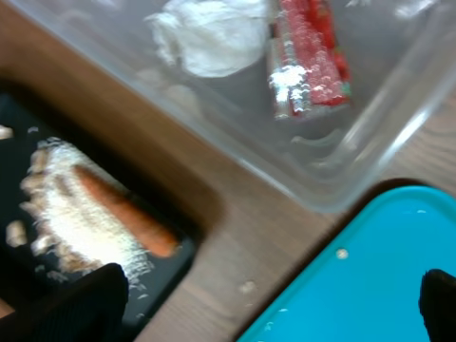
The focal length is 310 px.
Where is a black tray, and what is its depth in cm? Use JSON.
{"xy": [0, 158], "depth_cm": 31.7}
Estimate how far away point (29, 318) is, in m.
0.061
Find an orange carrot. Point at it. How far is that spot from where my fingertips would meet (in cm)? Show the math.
Where the fingertips would meet: at (271, 281), depth ~ 9.5 cm
Orange carrot: at (152, 234), depth ~ 28.3 cm
Ahead = object depth - fingertip depth = 28.3 - 9.5 = 18.8 cm
Right of the fingertips ~ -11.1 cm
Down from the fingertips ~ 2.3 cm
Total distance = sqrt(ahead**2 + right**2 + down**2) = sqrt(18.8**2 + (-11.1)**2 + 2.3**2) = 22.0 cm
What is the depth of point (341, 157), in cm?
27.4
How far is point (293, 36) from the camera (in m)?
0.214
